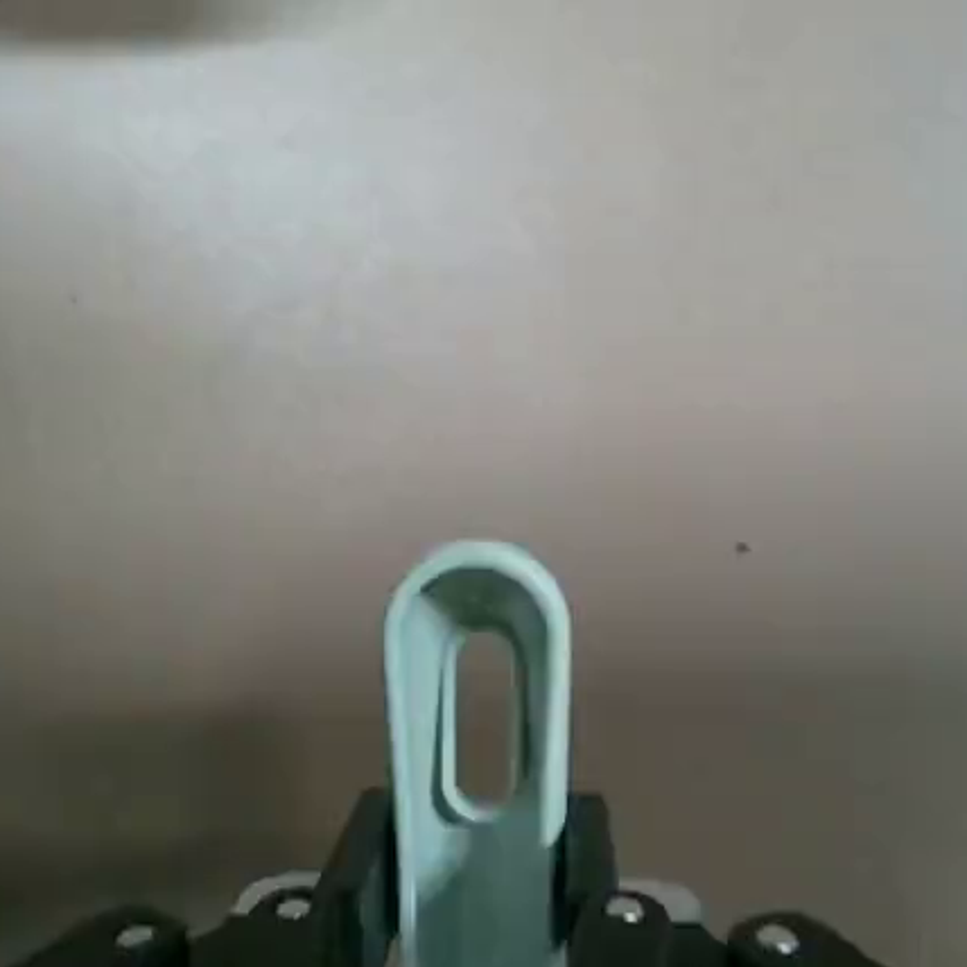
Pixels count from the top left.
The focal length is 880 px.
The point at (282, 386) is 0.0 cm above the work surface.
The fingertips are 12.9 cm off the work surface.
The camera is 28.0 cm above the work surface.
